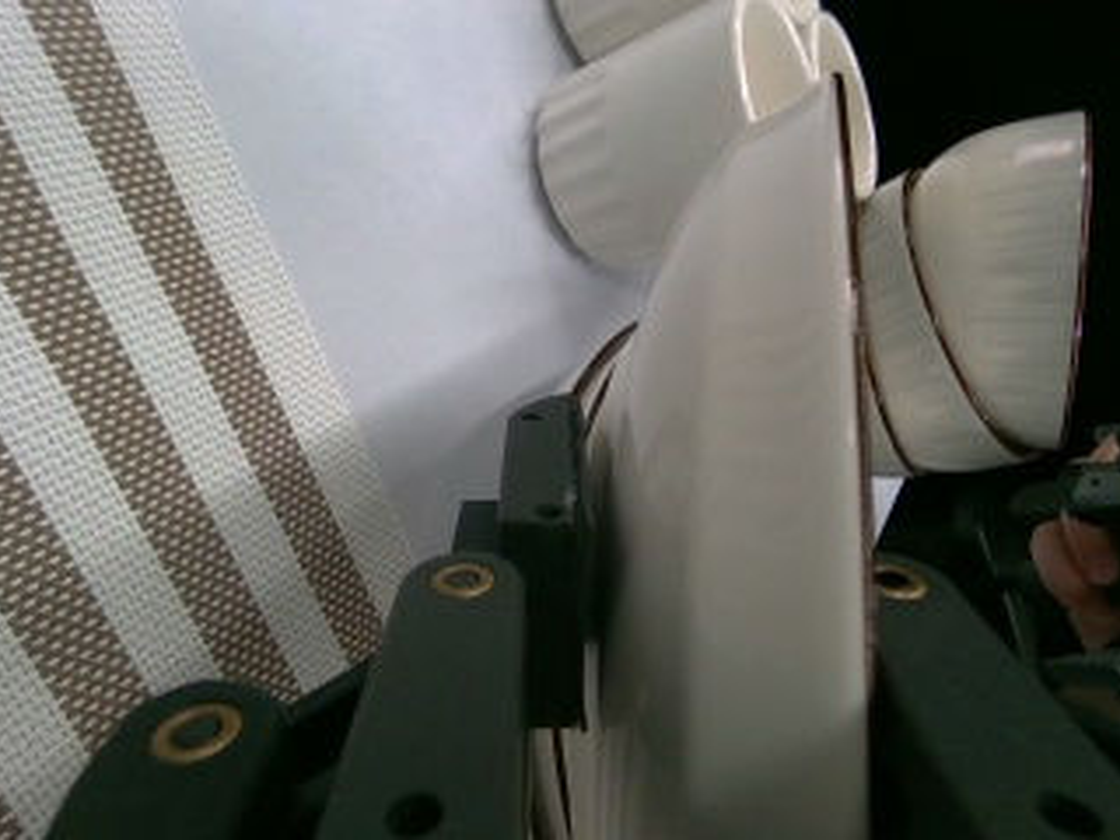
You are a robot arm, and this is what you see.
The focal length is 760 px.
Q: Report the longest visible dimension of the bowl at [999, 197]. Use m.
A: Approximately 0.097 metres.
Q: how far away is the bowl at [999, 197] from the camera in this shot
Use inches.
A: Approximately 9.0 inches.
